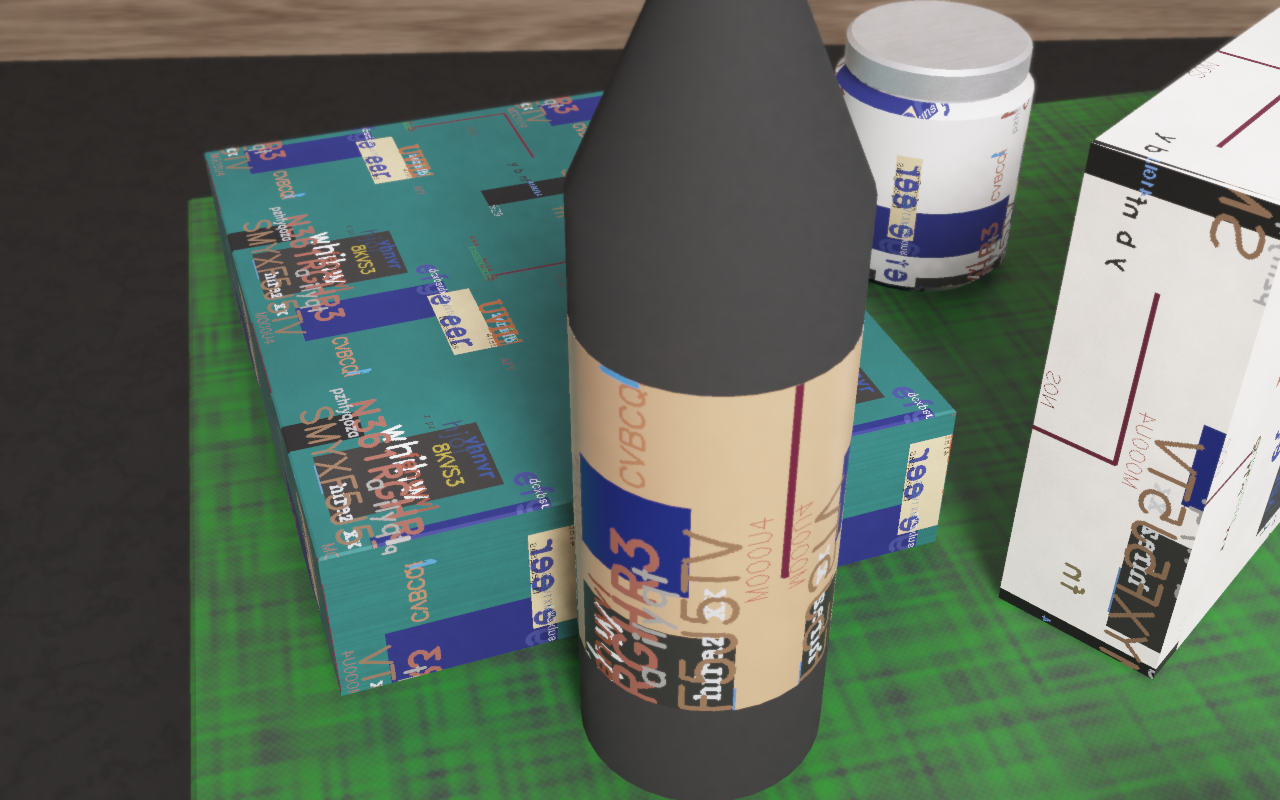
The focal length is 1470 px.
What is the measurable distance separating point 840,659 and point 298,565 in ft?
0.63

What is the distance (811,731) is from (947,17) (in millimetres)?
343

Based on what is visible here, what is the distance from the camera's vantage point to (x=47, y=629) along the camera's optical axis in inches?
64.77

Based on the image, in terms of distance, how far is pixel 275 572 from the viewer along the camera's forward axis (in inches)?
20.38

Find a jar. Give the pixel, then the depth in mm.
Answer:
(938, 136), 613 mm

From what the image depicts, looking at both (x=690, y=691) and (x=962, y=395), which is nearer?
(x=690, y=691)

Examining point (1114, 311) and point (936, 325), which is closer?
point (1114, 311)

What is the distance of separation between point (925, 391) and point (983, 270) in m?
0.18

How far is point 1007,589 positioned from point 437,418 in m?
0.20

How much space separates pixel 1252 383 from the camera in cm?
41.6

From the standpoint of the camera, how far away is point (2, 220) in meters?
2.38

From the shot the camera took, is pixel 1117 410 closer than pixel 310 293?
Yes

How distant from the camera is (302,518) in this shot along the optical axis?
47.2cm

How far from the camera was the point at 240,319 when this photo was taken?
0.64m

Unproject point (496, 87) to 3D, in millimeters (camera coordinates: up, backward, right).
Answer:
(590, -2784, -271)

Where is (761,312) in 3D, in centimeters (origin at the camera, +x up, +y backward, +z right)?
(2.0, -33.6, 2.8)

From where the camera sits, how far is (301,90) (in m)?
2.77

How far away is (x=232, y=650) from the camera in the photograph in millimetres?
488
